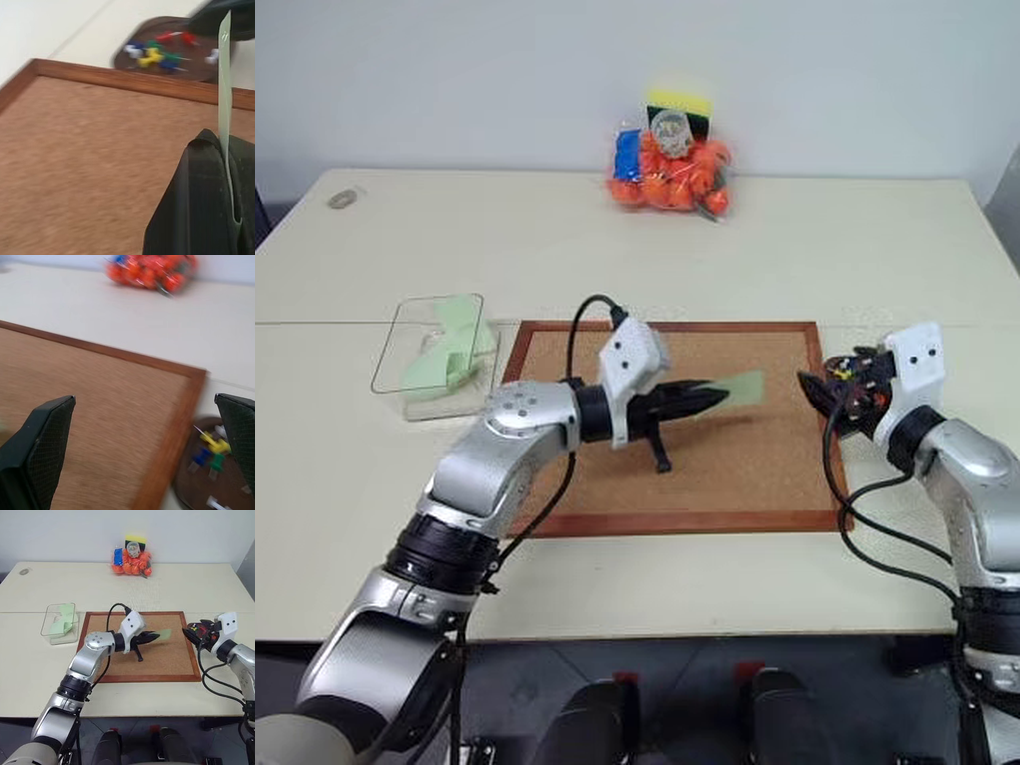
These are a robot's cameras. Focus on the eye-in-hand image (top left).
Of pixel column 127, row 94 and pixel column 166, row 217, the one sitting further away is pixel column 127, row 94.
Relative to the camera, pixel column 215, row 9 sits at a depth of 15.2 cm.
Measured from the camera, pixel column 139, row 164 sits behind pixel column 214, row 3 by 5.2 cm.
